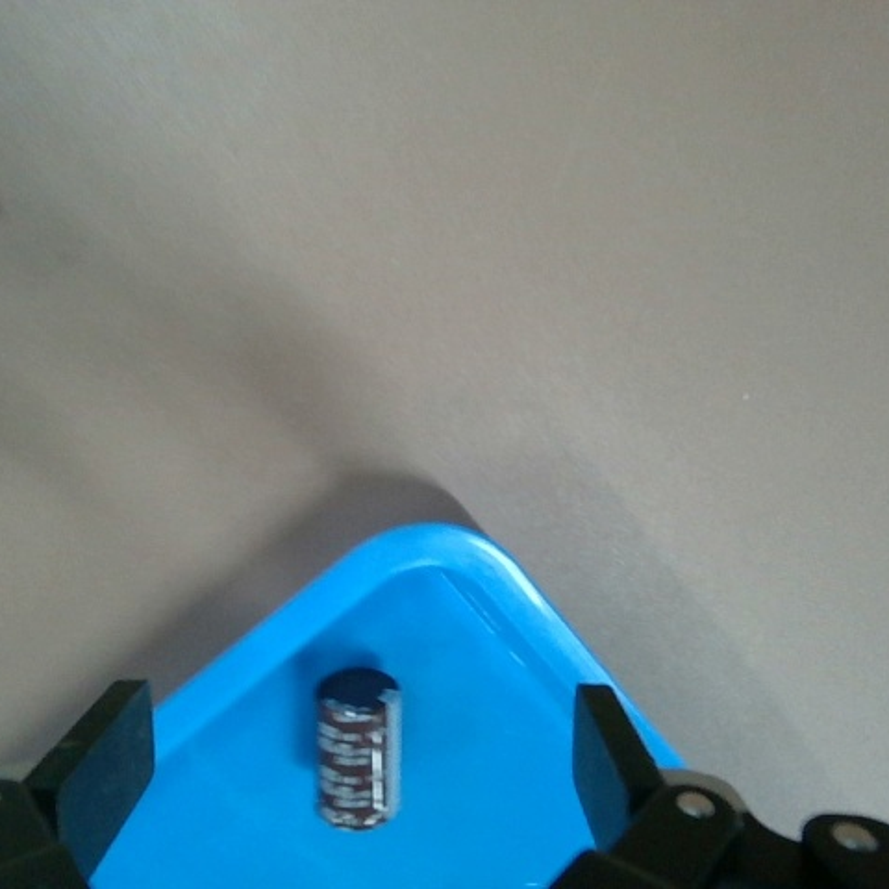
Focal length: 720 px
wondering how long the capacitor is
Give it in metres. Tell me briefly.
I make the capacitor about 0.053 metres.
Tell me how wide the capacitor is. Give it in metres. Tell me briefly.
Roughly 0.027 metres.
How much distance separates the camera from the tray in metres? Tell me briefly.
About 0.269 metres.
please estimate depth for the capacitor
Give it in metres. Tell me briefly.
About 0.234 metres from the camera.
